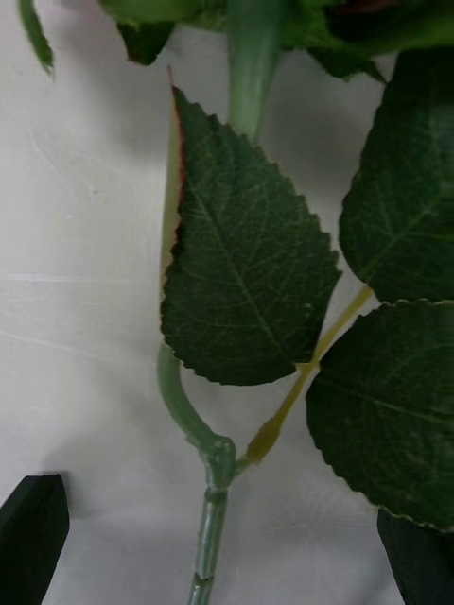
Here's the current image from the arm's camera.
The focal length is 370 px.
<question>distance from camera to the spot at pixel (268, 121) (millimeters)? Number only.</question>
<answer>85</answer>
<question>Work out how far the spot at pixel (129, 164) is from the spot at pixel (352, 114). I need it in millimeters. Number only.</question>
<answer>53</answer>
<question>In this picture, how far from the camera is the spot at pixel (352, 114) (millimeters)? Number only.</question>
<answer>85</answer>
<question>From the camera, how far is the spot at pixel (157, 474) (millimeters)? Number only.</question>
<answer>104</answer>
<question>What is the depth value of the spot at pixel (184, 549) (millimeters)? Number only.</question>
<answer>110</answer>
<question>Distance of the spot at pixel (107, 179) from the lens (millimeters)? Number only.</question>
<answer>86</answer>
